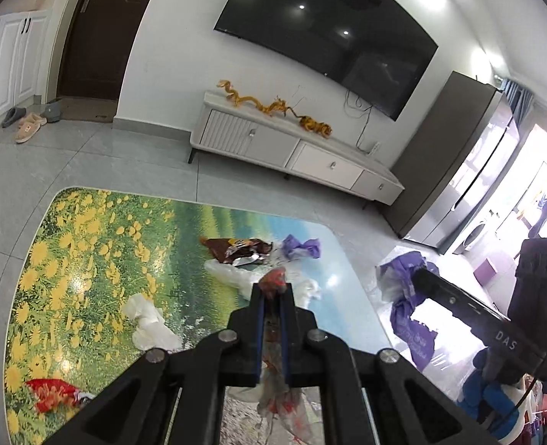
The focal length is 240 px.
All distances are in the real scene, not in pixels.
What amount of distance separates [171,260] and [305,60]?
4.984 feet

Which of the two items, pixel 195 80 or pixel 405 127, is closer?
pixel 195 80

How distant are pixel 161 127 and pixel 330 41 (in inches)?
51.19

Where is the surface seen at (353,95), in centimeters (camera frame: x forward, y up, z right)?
(155.9, 98.5, 62.2)

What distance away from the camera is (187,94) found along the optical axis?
4.331 ft

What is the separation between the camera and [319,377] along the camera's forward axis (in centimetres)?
6.6

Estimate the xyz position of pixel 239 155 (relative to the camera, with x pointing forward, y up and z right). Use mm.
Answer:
(1425, 418, -210)

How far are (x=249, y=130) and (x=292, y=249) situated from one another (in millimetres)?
1107

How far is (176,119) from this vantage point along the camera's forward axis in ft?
4.680

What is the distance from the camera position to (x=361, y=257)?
57.20 inches

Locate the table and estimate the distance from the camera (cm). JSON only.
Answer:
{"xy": [84, 238], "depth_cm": 25.5}

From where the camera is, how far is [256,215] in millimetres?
464

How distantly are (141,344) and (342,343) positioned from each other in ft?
0.733

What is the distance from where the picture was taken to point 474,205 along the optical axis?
75.13 inches

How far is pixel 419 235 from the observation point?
6.533ft

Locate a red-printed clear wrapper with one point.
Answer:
(275,282)

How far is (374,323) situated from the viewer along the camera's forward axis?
382 millimetres

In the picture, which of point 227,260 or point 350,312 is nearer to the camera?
point 227,260

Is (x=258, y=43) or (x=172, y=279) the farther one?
(x=258, y=43)
